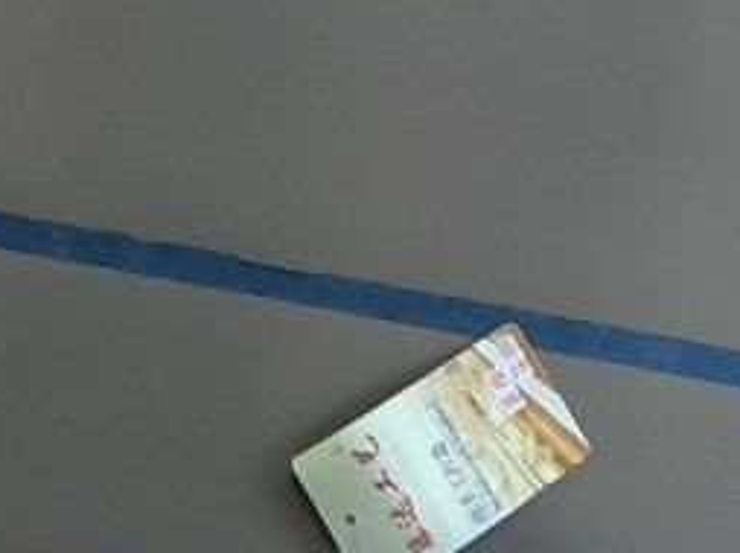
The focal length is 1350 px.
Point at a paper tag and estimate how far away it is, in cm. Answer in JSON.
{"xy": [447, 455], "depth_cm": 36.1}
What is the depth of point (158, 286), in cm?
36.8
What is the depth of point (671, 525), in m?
0.372
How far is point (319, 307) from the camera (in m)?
0.371
